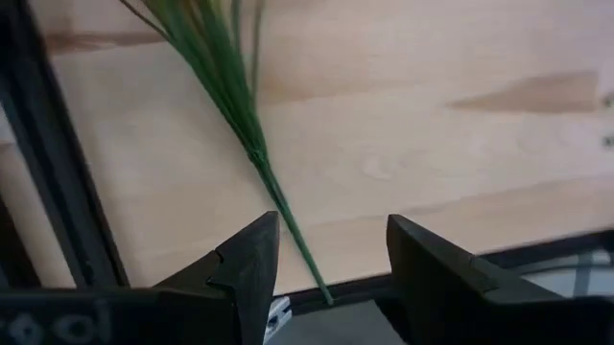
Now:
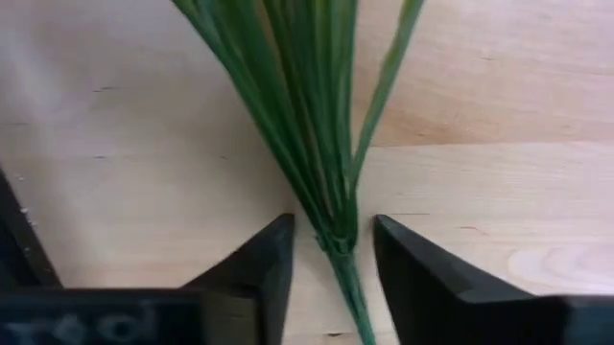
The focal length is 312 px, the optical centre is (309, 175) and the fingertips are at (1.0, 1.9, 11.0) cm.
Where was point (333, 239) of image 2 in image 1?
[253, 150]
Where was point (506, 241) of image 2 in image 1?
[354, 153]
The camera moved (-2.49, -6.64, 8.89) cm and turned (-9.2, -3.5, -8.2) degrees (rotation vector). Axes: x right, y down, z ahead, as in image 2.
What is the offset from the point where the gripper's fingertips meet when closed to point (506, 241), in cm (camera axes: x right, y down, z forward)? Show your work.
Same point in image 1: (354, 153)
Lens distortion: small
Corrected for the turn = (354, 153) rotated by (9.2, 3.5, 8.2) degrees = (381, 110)
Shift in y = 110 − 241 = -131 px
Pixels from centre = 110 − 175 = -65 px
Depth = (focal length × move down − pixels from centre × move ahead) / shift = (312 × (-6.64) − (-65) × 8.89) / (-131) = (-2071.68 − (-577.85)) / (-131) = -1493.83 / (-131) = 11.4 cm
Right of the camera = (x − centre x) × depth / focal length = (506 − 309) × 11.4 / 312 = 7.2 cm
Down from the camera = (y − centre y) × depth / focal length = (241 − 175) × 11.4 / 312 = 2.4 cm
From the fingertips = (right, down, depth) − fingertips = (7.2, 2.4, 11.4) − (1.0, 1.9, 11.0) = (6.2, 0.5, 0.4) cm
Between the fingers? no
